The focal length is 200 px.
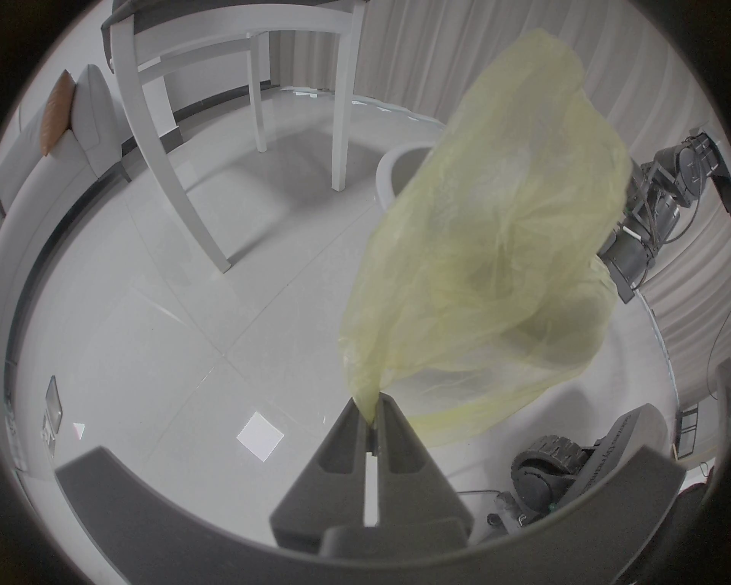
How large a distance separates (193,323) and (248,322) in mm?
109

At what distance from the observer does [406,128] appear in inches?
32.76

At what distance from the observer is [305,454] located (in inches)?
8.73

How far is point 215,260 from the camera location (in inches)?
11.63

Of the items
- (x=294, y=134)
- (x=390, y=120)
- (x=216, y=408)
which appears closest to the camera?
(x=216, y=408)

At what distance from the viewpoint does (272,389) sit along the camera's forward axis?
0.257 metres

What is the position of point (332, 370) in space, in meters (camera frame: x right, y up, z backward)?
(-0.050, -0.114, -0.285)

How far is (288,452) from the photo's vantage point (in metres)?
0.219

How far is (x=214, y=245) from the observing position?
0.277 meters

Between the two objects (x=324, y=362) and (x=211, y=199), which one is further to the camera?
(x=211, y=199)

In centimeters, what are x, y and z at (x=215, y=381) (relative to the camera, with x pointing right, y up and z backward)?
(-23.3, -13.6, -24.4)

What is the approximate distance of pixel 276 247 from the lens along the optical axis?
0.371 metres

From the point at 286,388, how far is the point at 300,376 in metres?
0.028

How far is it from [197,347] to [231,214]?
1.031 ft

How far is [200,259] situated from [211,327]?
16.3 centimetres

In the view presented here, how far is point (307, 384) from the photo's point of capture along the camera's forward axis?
26.9cm

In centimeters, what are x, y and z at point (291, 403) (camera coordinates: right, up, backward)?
(-10.7, -15.8, -25.2)

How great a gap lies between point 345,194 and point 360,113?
0.860m

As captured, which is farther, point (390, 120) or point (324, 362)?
point (390, 120)

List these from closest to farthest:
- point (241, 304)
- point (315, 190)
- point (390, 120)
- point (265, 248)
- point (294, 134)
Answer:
point (241, 304)
point (265, 248)
point (315, 190)
point (294, 134)
point (390, 120)

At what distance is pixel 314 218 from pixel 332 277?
162 mm

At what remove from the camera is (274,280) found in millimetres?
337

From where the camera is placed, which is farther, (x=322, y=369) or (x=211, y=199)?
(x=211, y=199)
